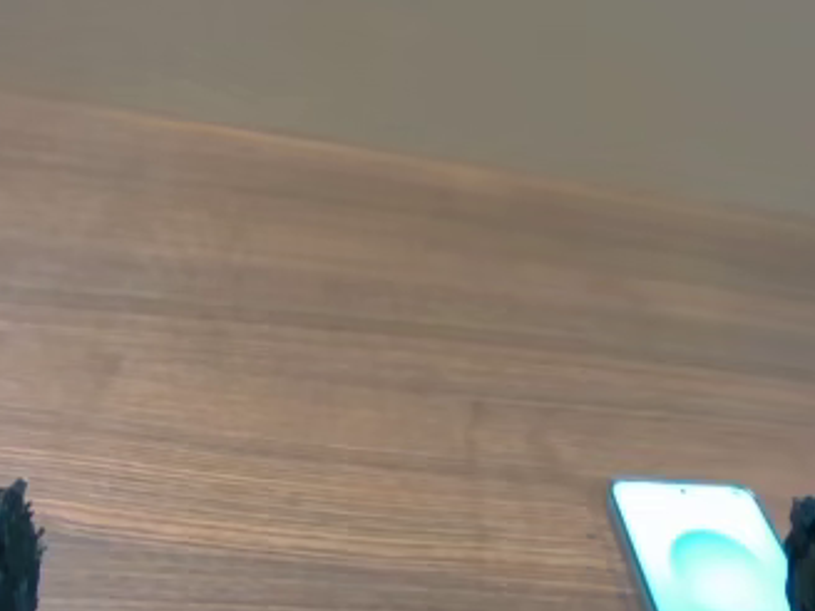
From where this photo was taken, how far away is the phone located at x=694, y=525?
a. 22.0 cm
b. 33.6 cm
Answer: b
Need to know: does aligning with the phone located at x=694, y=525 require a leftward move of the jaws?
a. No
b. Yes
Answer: a
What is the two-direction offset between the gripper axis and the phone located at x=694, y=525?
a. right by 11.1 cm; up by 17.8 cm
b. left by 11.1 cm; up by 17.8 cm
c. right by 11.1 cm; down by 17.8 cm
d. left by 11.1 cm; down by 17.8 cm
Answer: c
